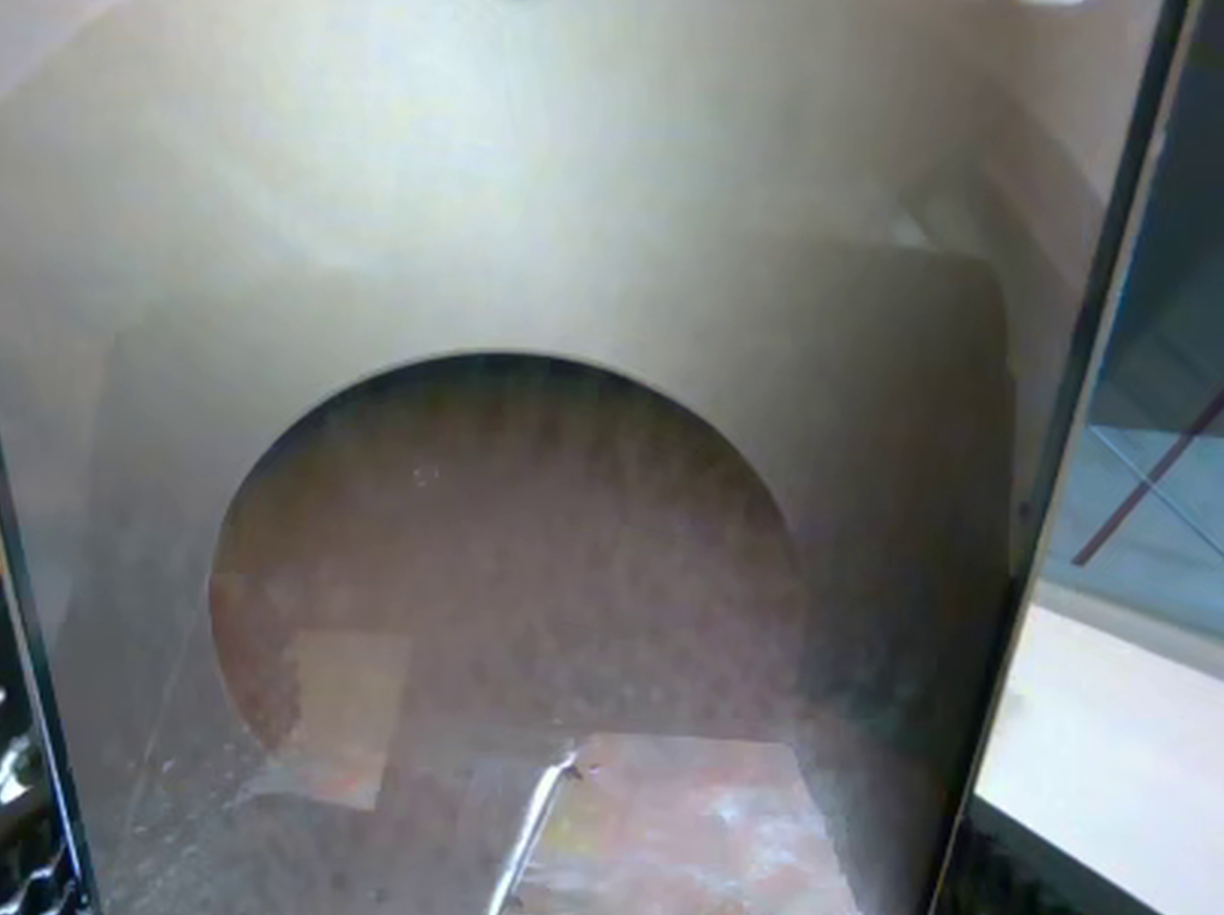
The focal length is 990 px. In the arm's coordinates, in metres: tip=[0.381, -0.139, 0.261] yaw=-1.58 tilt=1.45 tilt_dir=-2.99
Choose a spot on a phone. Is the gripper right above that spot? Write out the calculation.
Phone: at (533, 276)
Where the gripper would land: left of the image
Offset right in the image ≈ 0.044 m
Offset up in the image ≈ 0.015 m
Image right, in the arm's axes = (cos(yaw), sin(yaw)) = (cos(-1.58), sin(-1.58)) = (-0.009, -1.000)
Image up, in the arm's axes = (-sin(yaw), cos(yaw)) = (1.000, -0.009)
Move = offset right × image right + offset up × image up = 0.044 × (-0.009, -1.000) + 0.015 × (1.000, -0.009) = (0.015, -0.044) m
Target = tip + move = (0.381, -0.139) + (0.015, -0.044) = (0.396, -0.183) m
Length of the move = √(0.015² + (-0.044)²) = 0.046 m
Lined up (within 0.02 m)? 0.046 ≥ 0.02, so no
